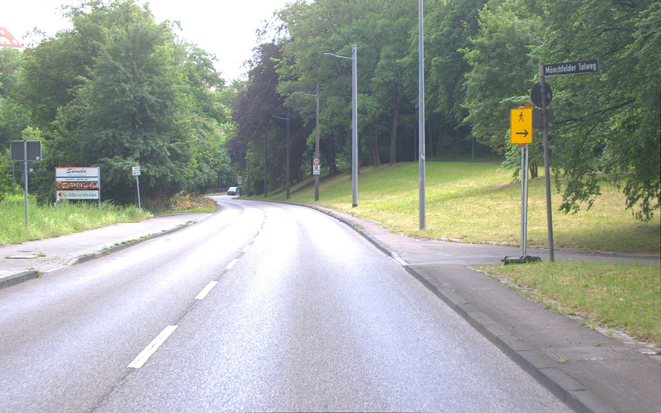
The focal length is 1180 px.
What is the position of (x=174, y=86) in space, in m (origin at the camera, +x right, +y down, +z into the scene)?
(-9.50, -7.08, 72.88)

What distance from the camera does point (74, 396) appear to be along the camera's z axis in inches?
346

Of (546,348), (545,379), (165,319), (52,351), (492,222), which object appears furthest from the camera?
(492,222)

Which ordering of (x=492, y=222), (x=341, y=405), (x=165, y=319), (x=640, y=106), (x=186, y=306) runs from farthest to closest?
(x=492, y=222) > (x=640, y=106) > (x=186, y=306) > (x=165, y=319) > (x=341, y=405)

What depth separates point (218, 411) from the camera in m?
8.19

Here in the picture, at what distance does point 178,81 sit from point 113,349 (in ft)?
206

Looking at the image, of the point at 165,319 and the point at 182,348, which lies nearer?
the point at 182,348

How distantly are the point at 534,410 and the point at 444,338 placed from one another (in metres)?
3.97

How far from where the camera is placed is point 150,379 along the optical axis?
9.46 m

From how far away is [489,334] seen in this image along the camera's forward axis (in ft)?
39.9

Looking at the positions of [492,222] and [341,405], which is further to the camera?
[492,222]

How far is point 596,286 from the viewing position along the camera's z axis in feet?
49.1

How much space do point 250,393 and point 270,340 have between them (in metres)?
3.07

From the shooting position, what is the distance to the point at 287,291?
17.6 meters

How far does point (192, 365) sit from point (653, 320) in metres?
4.48

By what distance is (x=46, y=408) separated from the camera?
27.2ft

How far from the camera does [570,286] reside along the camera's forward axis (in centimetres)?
1528

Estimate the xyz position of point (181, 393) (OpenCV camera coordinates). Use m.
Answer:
(-1.10, 1.43, 8.89)

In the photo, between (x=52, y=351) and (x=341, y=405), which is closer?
(x=341, y=405)

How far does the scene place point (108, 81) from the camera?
75.8 m

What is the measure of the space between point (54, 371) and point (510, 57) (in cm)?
4835

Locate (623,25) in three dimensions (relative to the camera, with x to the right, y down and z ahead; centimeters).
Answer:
(611, -362, 2437)

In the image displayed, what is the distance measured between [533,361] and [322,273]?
446 inches
